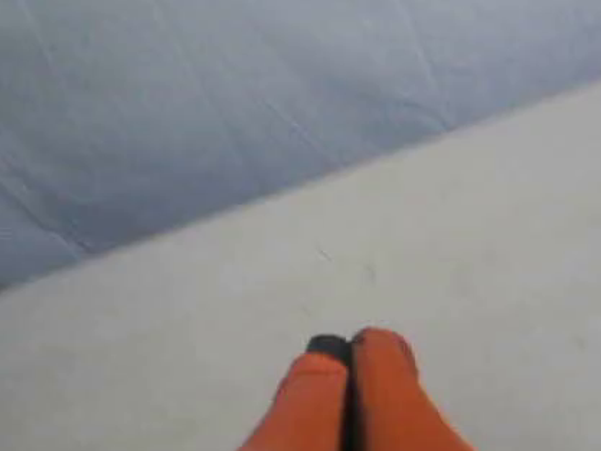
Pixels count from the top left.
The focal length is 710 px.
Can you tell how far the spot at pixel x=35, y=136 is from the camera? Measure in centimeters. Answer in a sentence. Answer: In this image, the depth of the spot at pixel x=35, y=136 is roughly 76.9 centimeters.
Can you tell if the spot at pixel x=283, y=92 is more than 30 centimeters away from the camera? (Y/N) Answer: Y
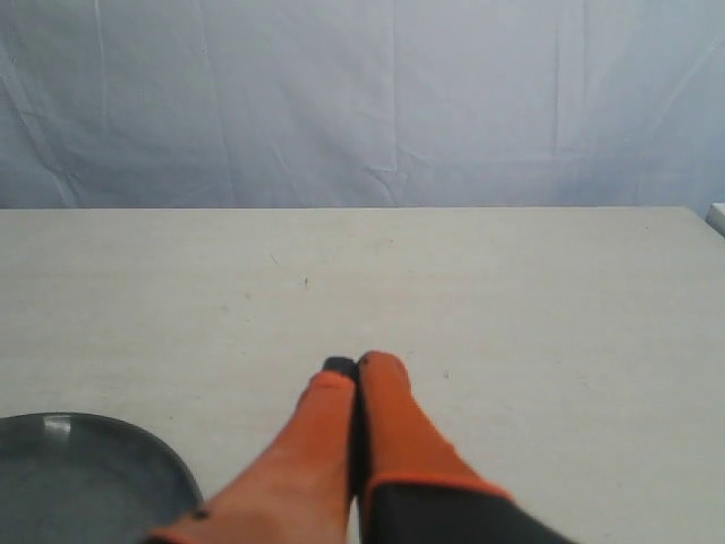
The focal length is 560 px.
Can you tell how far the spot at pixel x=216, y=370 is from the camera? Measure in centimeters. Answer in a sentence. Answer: In this image, the depth of the spot at pixel x=216, y=370 is roughly 42.0 centimeters.
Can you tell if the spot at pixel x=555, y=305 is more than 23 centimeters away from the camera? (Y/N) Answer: Y
